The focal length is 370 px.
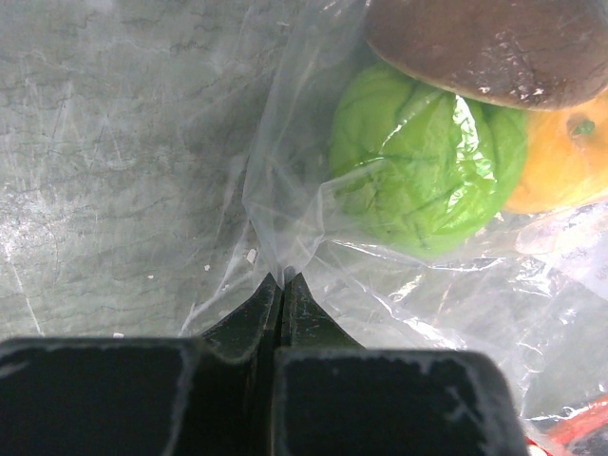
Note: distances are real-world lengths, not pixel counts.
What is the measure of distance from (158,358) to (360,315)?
7.38 inches

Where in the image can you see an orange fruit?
(560,161)

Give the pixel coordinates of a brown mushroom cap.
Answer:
(494,47)

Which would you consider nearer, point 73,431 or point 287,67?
point 73,431

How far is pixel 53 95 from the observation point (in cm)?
11.2

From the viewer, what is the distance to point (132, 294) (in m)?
0.154

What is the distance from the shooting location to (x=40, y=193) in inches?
4.84

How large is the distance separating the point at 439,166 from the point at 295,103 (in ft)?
0.201

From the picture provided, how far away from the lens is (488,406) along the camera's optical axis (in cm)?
3.1

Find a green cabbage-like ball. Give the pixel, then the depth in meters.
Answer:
(423, 171), 0.114 meters

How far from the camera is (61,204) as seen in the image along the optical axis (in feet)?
0.418

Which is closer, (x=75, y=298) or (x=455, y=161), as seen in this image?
(x=455, y=161)

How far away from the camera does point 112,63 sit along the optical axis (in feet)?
0.376

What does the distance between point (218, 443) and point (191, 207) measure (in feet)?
0.353

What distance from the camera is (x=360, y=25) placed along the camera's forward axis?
0.134 metres

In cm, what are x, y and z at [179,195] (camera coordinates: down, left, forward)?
(-1.4, 4.8, 14.2)

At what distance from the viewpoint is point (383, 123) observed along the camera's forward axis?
113 mm

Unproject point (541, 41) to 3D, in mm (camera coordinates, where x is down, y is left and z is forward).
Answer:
(-51, -64, 98)

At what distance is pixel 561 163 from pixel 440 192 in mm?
58

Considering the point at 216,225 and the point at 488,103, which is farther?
the point at 216,225
